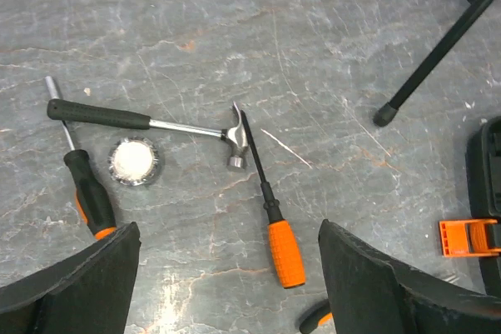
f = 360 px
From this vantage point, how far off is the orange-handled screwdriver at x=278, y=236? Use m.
about 0.346 metres
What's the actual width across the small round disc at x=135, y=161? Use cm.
about 5.2 centimetres
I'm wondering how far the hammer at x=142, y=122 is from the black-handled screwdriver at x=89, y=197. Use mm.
about 94 millimetres
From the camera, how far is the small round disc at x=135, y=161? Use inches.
about 14.4 inches
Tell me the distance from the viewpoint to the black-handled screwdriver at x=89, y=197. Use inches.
about 13.6 inches
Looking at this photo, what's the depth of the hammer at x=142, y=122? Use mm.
about 375 millimetres
